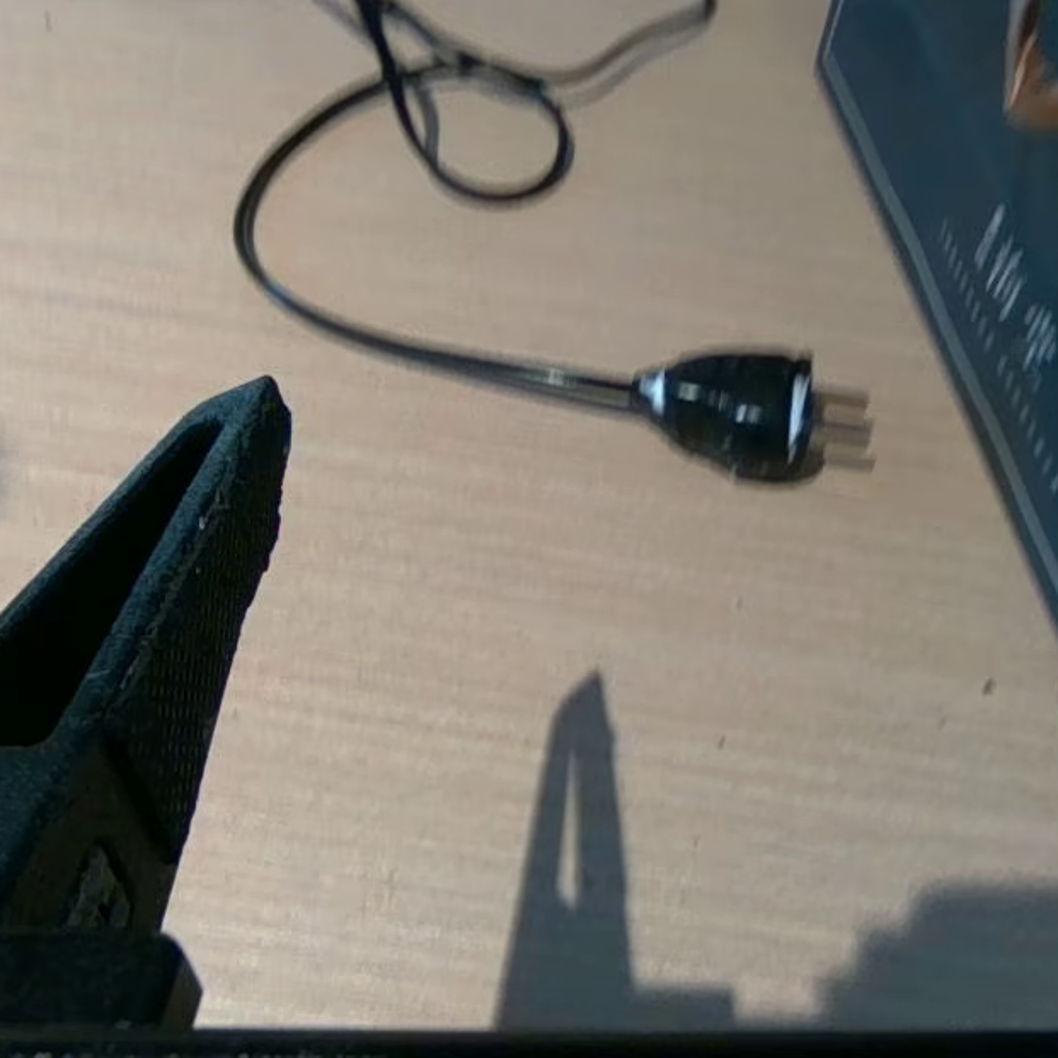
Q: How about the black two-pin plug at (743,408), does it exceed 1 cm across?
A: yes
